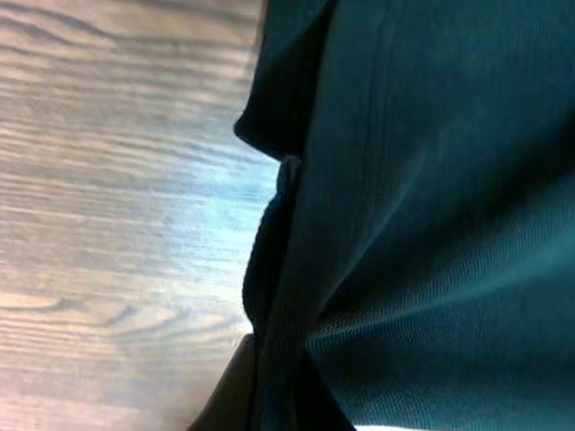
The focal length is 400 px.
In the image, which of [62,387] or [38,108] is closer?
[38,108]

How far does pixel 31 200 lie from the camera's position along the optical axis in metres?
0.184

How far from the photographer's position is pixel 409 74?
13.9 cm

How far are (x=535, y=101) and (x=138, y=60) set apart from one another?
0.483 feet

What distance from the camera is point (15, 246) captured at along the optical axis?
0.665 ft

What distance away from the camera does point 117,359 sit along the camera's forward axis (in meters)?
0.263

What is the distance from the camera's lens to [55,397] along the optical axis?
29.5cm

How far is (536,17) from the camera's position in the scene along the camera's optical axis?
132 mm

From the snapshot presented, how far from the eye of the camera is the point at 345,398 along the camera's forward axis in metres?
0.159

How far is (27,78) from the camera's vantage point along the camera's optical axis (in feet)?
0.490

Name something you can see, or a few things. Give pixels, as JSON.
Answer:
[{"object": "fabric", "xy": [470, 214]}]

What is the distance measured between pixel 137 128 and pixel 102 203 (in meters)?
0.046

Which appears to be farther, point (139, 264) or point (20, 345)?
point (20, 345)

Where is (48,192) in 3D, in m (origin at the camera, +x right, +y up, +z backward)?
(-0.112, 0.011, -0.182)

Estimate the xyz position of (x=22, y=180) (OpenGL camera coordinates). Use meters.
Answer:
(-0.122, 0.016, -0.178)

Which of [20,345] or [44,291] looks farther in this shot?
[20,345]

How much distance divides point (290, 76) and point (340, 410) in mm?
112

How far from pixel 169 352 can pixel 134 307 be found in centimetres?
4.6
